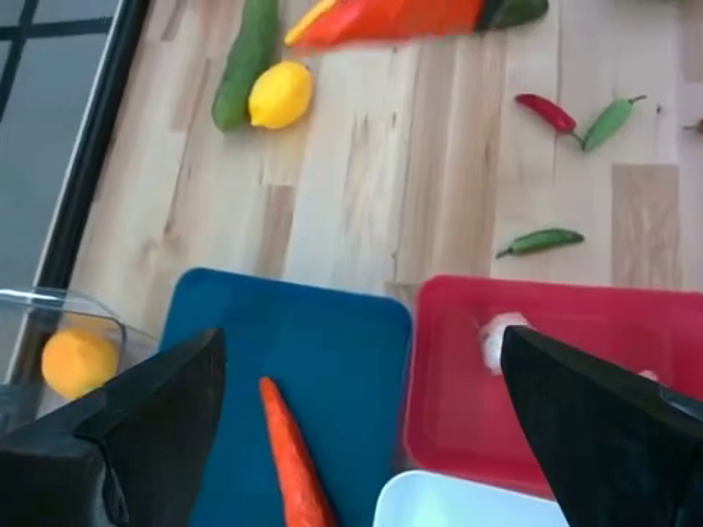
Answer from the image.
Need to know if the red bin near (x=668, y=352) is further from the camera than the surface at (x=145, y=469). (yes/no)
yes
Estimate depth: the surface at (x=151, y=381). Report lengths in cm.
7.5 cm
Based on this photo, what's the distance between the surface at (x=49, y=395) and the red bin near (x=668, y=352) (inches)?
20.5 in
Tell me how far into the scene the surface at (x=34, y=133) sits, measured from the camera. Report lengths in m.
1.643 m
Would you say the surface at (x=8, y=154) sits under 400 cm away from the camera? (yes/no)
yes
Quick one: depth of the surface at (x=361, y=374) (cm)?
38.5 cm
